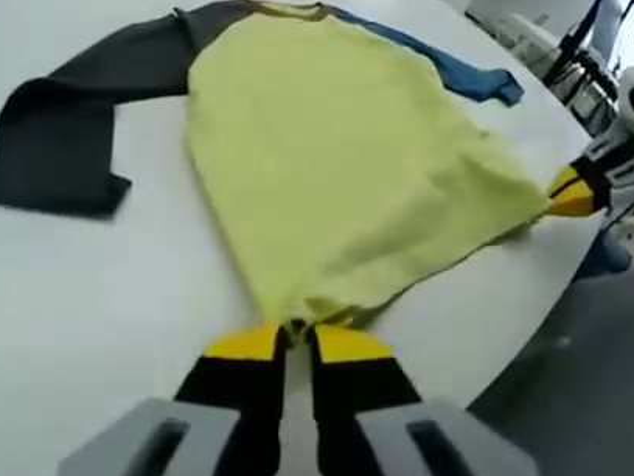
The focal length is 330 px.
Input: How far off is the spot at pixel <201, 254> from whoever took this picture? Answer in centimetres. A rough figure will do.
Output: Depth: 17 centimetres.
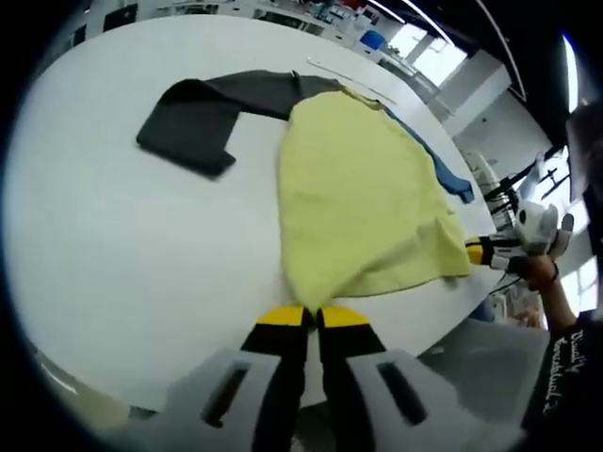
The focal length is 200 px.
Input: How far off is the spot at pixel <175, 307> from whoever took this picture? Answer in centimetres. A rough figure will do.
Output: Depth: 10 centimetres.
